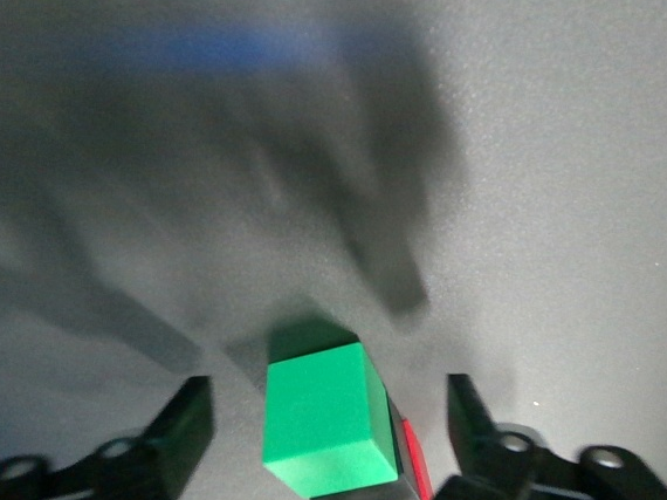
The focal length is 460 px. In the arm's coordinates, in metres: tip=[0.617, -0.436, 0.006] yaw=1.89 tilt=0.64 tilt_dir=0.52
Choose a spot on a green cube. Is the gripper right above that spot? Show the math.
Green cube: pixel (328, 429)
Spot straight below the gripper: (330, 409)
Error right in the image ≈ -0.002 m
Error up in the image ≈ 0.027 m (as if seen from straight overhead; perspective puts the point's pixel below the landing spot)
Image right, in the arm's axes = (cos(yaw), sin(yaw)) = (cos(1.89), sin(1.89)) = (-0.314, 0.949)
Image up, in the arm's axes = (-sin(yaw), cos(yaw)) = (-0.949, -0.314)
Move = error right * image right + error up * image up = -0.002 * (-0.314, 0.949) + 0.027 * (-0.949, -0.314) = (-0.025, -0.010) m
Goal = tip + move = (0.617, -0.436) + (-0.025, -0.010) = (0.592, -0.446) m
Length of the move = sqrt((-0.025)^2 + (-0.010)^2) = 0.027 m
Lined up (within 0.02 m)? 0.027 >= 0.02, so no
